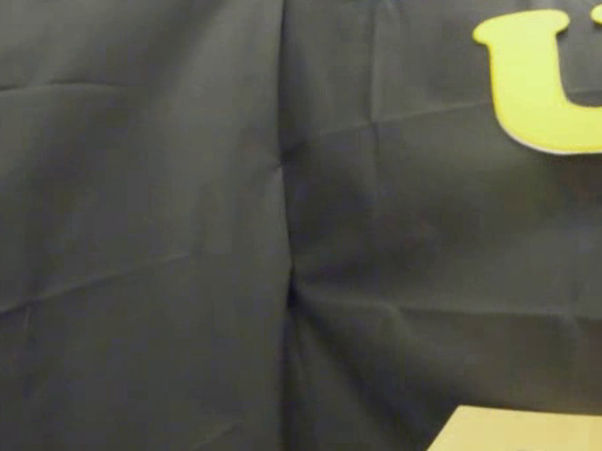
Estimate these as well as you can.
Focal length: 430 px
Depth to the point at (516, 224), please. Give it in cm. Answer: 61.1 centimetres
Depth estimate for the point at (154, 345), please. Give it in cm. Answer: 72.1 centimetres
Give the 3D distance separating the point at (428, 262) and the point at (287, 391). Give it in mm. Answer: 529 millimetres
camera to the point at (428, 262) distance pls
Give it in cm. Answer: 72.4 centimetres
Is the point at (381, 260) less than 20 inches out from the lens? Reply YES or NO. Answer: NO
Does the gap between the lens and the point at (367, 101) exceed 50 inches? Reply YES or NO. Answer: NO
